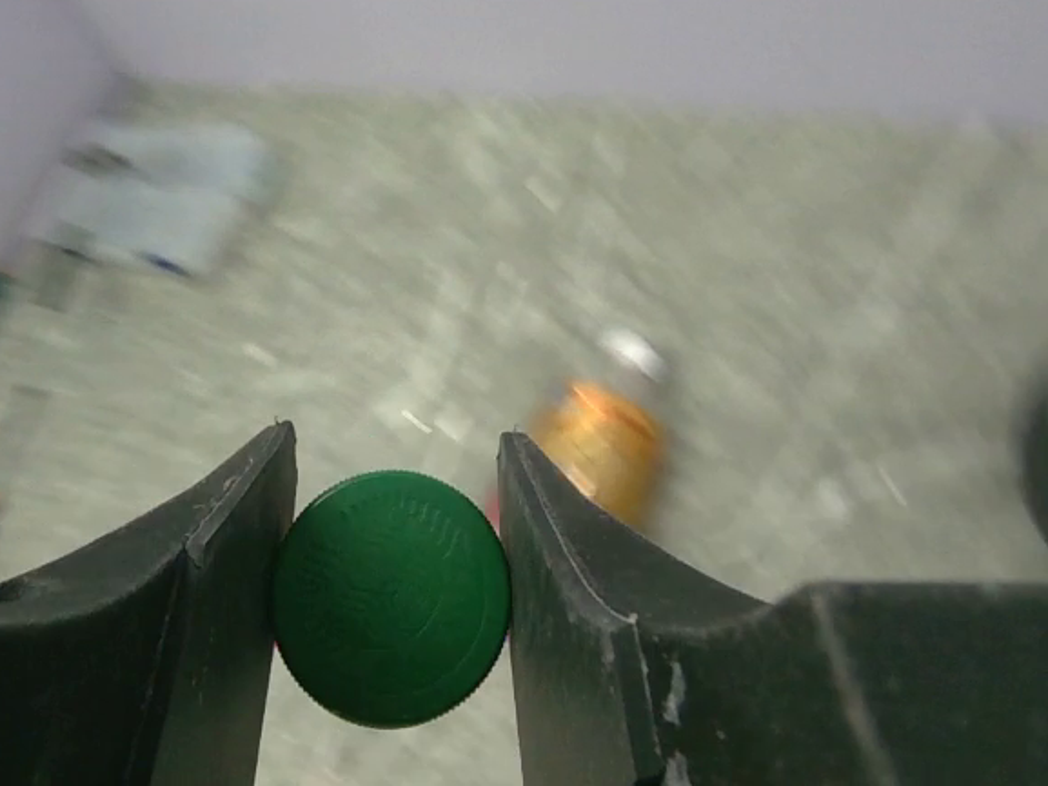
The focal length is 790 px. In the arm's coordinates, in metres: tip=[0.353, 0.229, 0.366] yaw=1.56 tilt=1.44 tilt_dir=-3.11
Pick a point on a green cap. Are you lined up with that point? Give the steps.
Green cap: at (393, 567)
Where the gripper would land, going straight down: (653, 700)
Offset right in the image ≈ 0.006 m (measured in the arm's xy plane; from this camera angle, the point appears left of the landing spot)
Offset up in the image ≈ -0.028 m (measured in the arm's xy plane; from this camera angle, the point appears above the landing spot)
Image right, in the arm's axes = (cos(yaw), sin(yaw)) = (cos(1.56), sin(1.56)) = (0.011, 1.000)
Image up, in the arm's axes = (-sin(yaw), cos(yaw)) = (-1.000, 0.011)
Move = offset right * image right + offset up * image up = 0.006 * (0.011, 1.000) + (-0.028) * (-1.000, 0.011) = (0.028, 0.006) m
Target = tip + move = (0.353, 0.229) + (0.028, 0.006) = (0.381, 0.235) m
Length of the move = sqrt(0.028^2 + 0.006^2) = 0.029 m
Lined up (within 0.02 m)? 0.029 >= 0.02, so no
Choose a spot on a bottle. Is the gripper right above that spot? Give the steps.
Bottle: at (596, 431)
Where the gripper would land, going straight down: (653, 700)
Offset right in the image ≈ -0.002 m
Offset up in the image ≈ 0.130 m
Image right, in the arm's axes = (cos(yaw), sin(yaw)) = (cos(1.56), sin(1.56)) = (0.011, 1.000)
Image up, in the arm's axes = (-sin(yaw), cos(yaw)) = (-1.000, 0.011)
Move = offset right * image right + offset up * image up = -0.002 * (0.011, 1.000) + 0.130 * (-1.000, 0.011) = (-0.130, -0.001) m
Target = tip + move = (0.353, 0.229) + (-0.130, -0.001) = (0.223, 0.228) m
Length of the move = sqrt((-0.130)^2 + (-0.001)^2) = 0.130 m
Lined up (within 0.02 m)? 0.130 >= 0.02, so no
